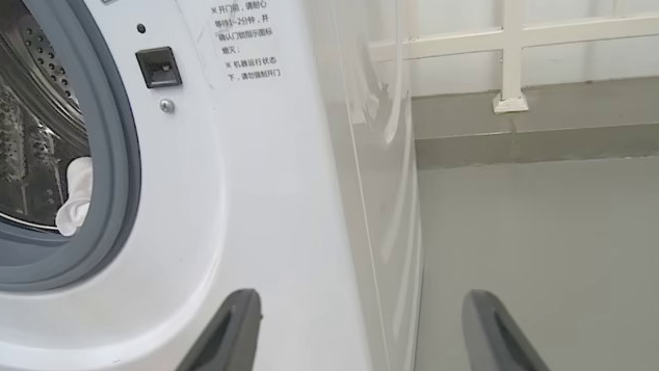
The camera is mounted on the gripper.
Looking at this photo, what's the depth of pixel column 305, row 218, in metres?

Depth: 0.321 metres.

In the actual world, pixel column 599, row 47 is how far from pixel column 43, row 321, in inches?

Just about 50.6 inches.

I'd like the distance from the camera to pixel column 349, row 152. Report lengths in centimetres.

It's about 33.5 centimetres away.

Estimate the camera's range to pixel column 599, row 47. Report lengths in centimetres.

The depth is 124.8 centimetres.

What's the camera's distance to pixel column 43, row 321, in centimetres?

Roughly 45.4 centimetres from the viewpoint.

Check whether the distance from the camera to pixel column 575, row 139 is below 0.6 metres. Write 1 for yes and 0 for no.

0

